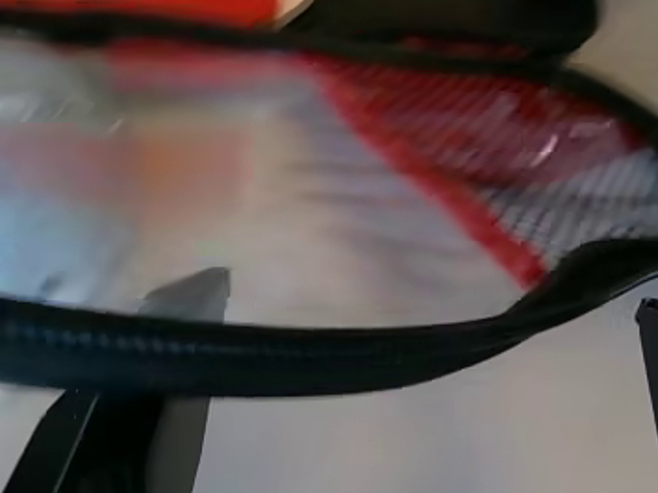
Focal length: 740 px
[request] Along the viewing direction, how far away is point (556, 39)?
[reply] 285 mm
[request] Along the viewing direction, how far away is point (65, 434)?
[reply] 82 mm
[request] Along the viewing direction, how far away is point (421, 93)?
[reply] 260 mm
[request] Along the viewing direction, how far away is point (195, 4)?
[reply] 270 mm
[request] Along the viewing direction, how far away is point (531, 84)?
[reply] 272 mm
[request] Along the viewing direction, how far away is point (160, 32)?
[reply] 238 mm
